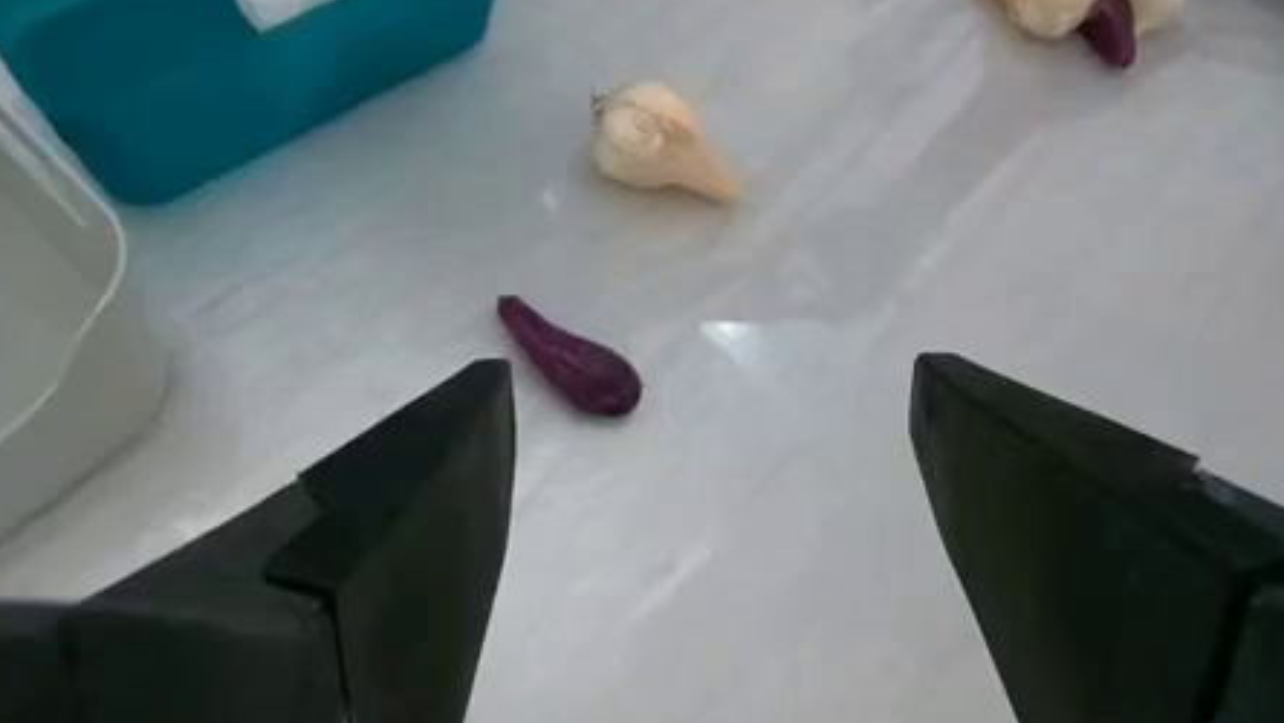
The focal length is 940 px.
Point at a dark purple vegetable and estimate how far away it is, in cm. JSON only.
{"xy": [585, 368], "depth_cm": 31.7}
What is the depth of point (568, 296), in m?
0.35
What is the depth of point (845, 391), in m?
0.34
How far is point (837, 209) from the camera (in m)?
0.39
